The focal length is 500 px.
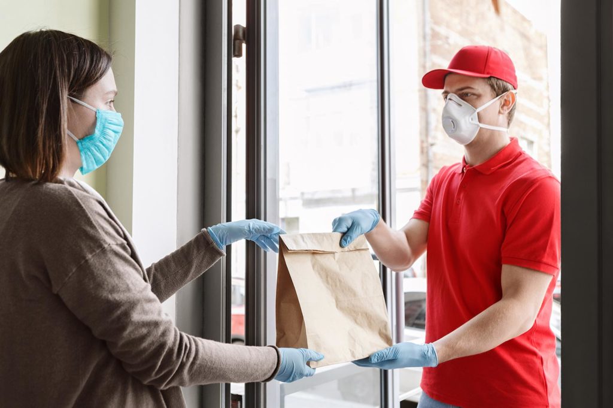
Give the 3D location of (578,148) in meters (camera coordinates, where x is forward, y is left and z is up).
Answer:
(0.86, -0.46, 0.09)

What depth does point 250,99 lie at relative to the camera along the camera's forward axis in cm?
168

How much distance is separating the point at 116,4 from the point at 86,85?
83 centimetres

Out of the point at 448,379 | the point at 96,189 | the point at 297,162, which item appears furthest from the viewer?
the point at 297,162

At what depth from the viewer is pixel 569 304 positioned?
86 cm

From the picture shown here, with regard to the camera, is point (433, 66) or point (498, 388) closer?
point (498, 388)

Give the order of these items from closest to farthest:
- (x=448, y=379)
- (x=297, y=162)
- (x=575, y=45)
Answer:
(x=575, y=45)
(x=448, y=379)
(x=297, y=162)

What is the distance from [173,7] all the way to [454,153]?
2.20 m

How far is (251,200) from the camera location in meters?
1.67

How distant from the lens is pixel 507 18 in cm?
267

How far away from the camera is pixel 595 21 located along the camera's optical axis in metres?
0.84

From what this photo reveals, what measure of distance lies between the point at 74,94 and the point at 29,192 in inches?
9.6

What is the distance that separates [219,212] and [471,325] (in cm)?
93

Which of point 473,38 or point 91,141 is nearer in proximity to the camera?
point 91,141

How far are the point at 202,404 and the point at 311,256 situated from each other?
3.04 ft

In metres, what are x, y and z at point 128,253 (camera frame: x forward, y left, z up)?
(0.97, 0.35, -0.10)

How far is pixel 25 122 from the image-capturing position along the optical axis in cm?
95

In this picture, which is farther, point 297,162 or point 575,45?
point 297,162

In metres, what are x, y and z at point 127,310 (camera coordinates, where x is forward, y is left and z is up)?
(0.91, 0.32, -0.19)

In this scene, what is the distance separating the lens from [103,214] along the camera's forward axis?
962 millimetres

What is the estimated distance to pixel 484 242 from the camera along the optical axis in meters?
1.29

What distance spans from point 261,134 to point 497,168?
2.45 feet

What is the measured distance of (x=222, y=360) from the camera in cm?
103
